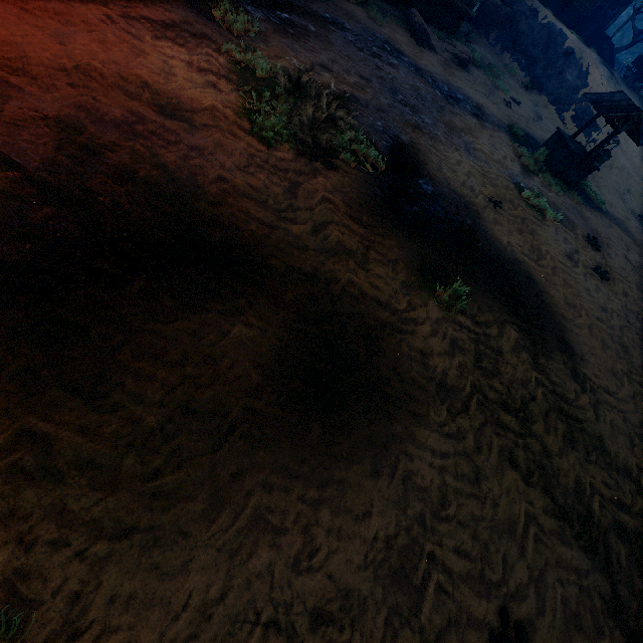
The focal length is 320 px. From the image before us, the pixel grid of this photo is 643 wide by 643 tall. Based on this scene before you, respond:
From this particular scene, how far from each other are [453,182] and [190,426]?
675 centimetres

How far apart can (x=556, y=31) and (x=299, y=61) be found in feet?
66.1

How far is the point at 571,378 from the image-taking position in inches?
201

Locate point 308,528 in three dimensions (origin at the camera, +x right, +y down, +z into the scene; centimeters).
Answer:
(-9, 157, 243)

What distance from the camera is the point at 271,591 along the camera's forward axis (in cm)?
217

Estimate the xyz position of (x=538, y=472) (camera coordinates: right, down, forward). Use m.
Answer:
(2.51, 1.75, 3.72)

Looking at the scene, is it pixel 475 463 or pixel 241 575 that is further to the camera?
pixel 475 463

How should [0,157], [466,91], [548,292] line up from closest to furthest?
[0,157] < [548,292] < [466,91]

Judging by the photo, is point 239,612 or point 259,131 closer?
point 239,612

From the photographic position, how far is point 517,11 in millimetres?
18125

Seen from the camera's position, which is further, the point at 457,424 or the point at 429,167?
the point at 429,167

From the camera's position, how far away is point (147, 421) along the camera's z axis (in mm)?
2324

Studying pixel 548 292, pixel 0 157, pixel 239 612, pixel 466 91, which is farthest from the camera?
pixel 466 91

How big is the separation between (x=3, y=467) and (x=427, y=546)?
121 inches

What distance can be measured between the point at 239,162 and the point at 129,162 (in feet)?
4.23

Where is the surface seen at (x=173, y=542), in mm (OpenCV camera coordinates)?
(-955, 1421, 2072)

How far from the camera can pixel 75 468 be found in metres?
2.05

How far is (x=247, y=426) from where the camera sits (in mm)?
2590

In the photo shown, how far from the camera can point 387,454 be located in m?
3.00

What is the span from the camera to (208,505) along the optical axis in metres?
2.25

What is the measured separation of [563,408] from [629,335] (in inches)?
161

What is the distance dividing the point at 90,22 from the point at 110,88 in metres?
1.34

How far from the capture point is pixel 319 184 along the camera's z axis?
15.1 feet
